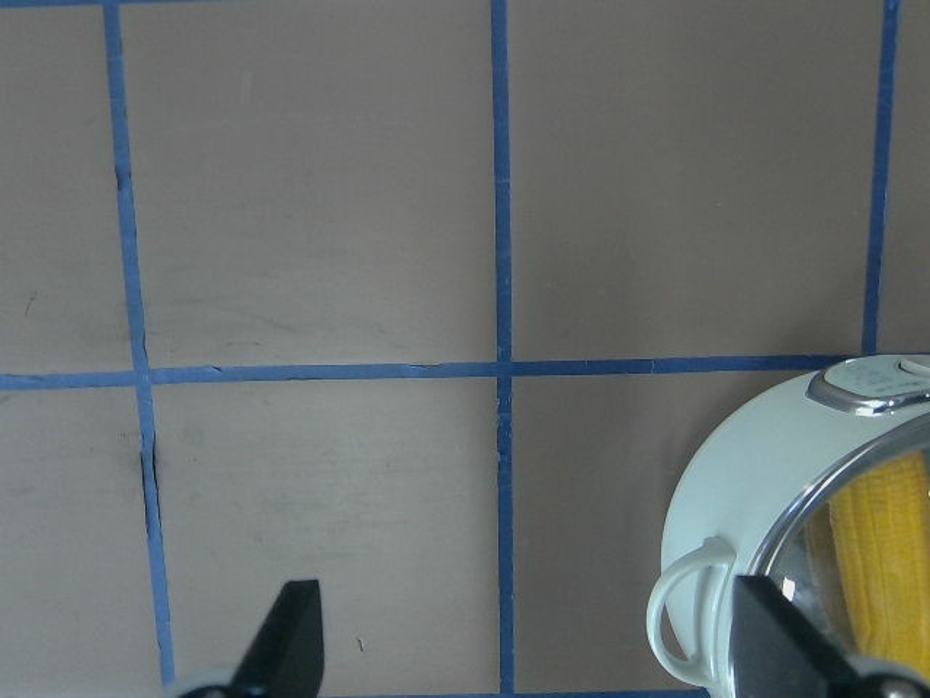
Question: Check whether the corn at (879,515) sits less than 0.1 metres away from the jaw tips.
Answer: no

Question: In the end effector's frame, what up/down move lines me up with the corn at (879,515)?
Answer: down: 0.051 metres

